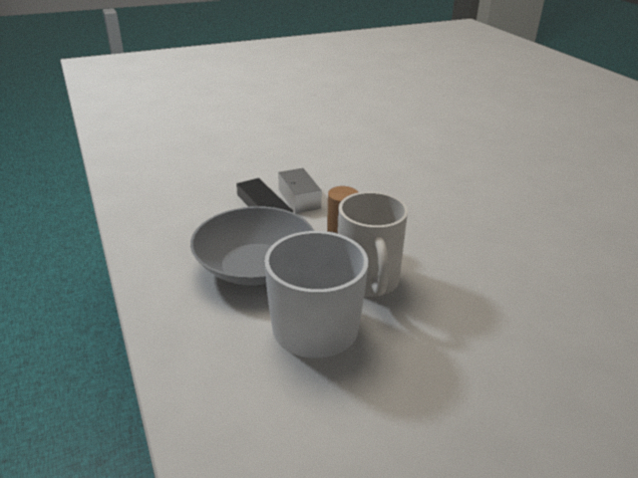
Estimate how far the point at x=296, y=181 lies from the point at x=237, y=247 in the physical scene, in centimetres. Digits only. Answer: 14.1
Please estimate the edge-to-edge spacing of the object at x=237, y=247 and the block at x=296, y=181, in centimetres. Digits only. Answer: 5.4
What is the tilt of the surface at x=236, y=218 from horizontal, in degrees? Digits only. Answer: 59
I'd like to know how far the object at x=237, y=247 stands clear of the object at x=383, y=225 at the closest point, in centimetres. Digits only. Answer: 2.4
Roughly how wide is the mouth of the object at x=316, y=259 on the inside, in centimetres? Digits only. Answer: 8.9
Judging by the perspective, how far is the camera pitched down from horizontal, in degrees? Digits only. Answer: 34
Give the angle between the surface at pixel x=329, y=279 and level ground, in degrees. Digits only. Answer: 86
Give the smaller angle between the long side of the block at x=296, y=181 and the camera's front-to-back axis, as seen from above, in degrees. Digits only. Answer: 23
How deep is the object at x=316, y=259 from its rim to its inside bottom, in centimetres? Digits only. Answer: 8.3
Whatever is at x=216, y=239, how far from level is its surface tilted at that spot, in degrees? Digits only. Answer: 47
